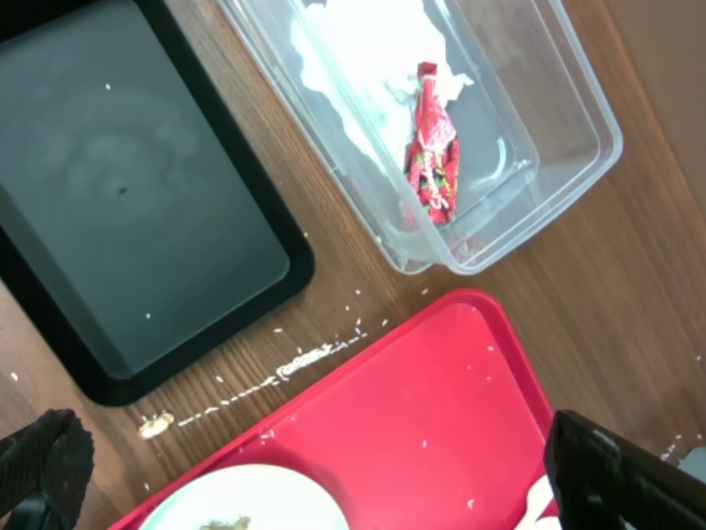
| camera range to the spot at pixel x=665, y=66 (m) | 0.54 |
| farther from camera (the spot at pixel x=575, y=339 vs the spot at pixel x=378, y=474) | spot at pixel x=575, y=339 |
| the spot at pixel x=415, y=164 depth (m) | 0.41 |
| point-to-point distance the spot at pixel x=415, y=164–the spot at pixel x=597, y=192 (m) | 0.22 |
| the spot at pixel x=58, y=352 depth (from camera) (m) | 0.32 |
| camera-to-spot at pixel x=389, y=115 distance (m) | 0.40 |
| the spot at pixel x=597, y=192 z distance from camera (m) | 0.51 |
| line length the spot at pixel x=575, y=339 to the spot at pixel x=665, y=66 (m) | 0.32 |
